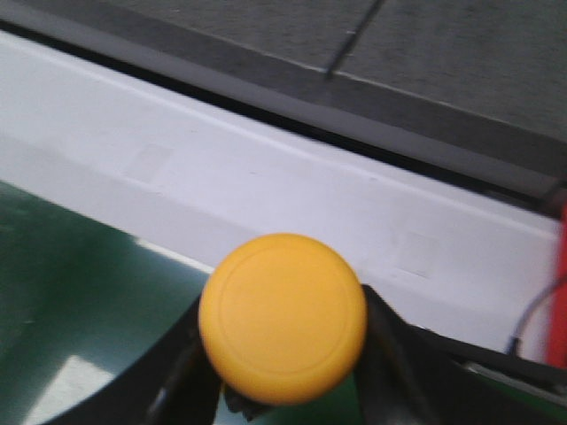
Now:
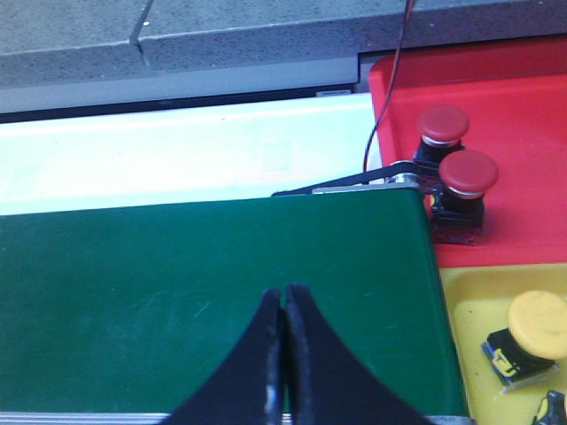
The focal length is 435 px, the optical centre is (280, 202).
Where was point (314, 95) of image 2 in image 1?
[486, 192]
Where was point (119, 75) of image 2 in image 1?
[291, 94]
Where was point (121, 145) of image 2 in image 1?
[261, 164]
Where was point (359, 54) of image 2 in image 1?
[565, 181]
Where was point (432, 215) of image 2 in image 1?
out of view
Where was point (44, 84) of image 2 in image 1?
[210, 69]
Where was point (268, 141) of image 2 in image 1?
[421, 231]
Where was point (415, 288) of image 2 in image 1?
out of view
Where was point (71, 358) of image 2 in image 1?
out of view
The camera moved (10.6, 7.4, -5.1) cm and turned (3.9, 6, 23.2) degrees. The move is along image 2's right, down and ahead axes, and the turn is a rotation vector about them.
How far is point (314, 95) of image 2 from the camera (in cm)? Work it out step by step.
In image 1: (486, 192)
Lens distortion: small
With the camera's turn undone = (486, 192) rotated by (-3.9, -6, -23.2) degrees = (419, 153)
Disparity in x = 419 - 314 = 105 px
Pixels from centre = 419 - 280 = 139 px
Depth = (focal length × move right - pixels from centre × move ahead) / disparity = (435 × 10.6 - 139 × (-5.1)) / 105 = (4611 - (-708.9)) / 105 = 5319.9 / 105 = 50.7 cm
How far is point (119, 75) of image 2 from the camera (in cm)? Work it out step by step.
In image 1: (291, 94)
Lens distortion: small
With the camera's turn undone = (291, 94) rotated by (-3.9, -6, -23.2) degrees = (209, 137)
Disparity in x = 209 - 119 = 90 px
Pixels from centre = 209 - 280 = -71 px
Depth = (focal length × move right - pixels from centre × move ahead) / disparity = (435 × 10.6 - (-71) × (-5.1)) / 90 = (4611 - 362.1) / 90 = 4248.9 / 90 = 47.2 cm
